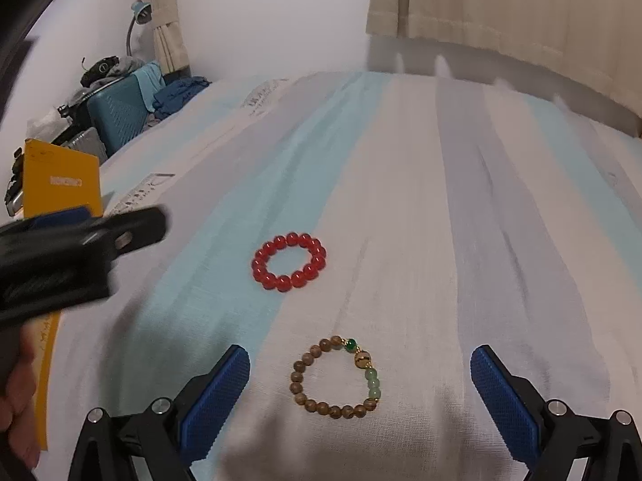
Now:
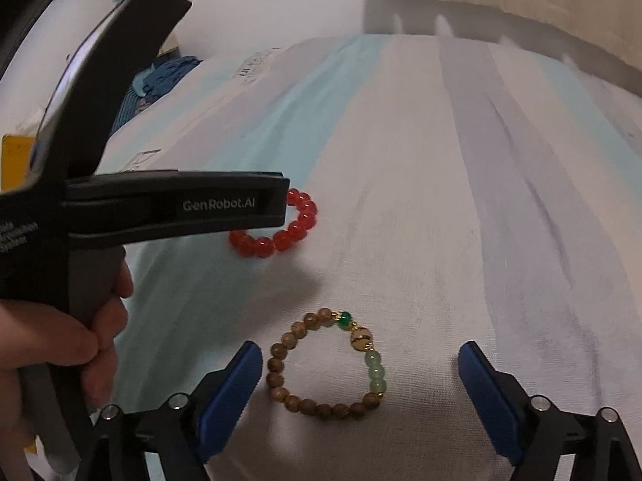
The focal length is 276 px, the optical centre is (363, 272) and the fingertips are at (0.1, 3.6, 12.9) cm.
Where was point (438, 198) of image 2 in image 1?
[426, 248]
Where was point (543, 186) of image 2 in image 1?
[517, 234]
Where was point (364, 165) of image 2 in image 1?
[365, 214]
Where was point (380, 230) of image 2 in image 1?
[378, 274]
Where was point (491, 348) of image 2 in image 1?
[459, 369]
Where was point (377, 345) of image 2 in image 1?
[374, 364]
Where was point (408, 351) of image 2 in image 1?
[397, 370]
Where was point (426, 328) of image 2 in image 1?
[411, 352]
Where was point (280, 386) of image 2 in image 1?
[300, 393]
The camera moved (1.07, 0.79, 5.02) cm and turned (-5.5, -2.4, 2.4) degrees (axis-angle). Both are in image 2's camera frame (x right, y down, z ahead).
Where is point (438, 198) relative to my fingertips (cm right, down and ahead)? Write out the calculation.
Match in image 1: (426, 248)
Lens distortion: too large to triangulate
Estimated depth ~ 21.0 cm
Right of the camera ~ 6.1 cm
Down from the camera ~ -5.9 cm
From the fingertips = (right, down, depth) - fingertips = (6.1, -5.9, 21.0) - (0.1, 3.6, 12.9) = (6.0, -9.5, 8.1) cm
If I closed now, would that point be between the fingertips? no
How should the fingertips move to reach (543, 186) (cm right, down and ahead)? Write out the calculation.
Match in image 1: (517, 234)
Lens distortion: too large to triangulate
Estimated depth ~ 22.1 cm
Right of the camera ~ 17.8 cm
Down from the camera ~ -8.6 cm
From the fingertips = (right, down, depth) - fingertips = (17.8, -8.6, 22.1) - (0.1, 3.6, 12.9) = (17.7, -12.2, 9.2) cm
If I closed now, would that point be between the fingertips? no
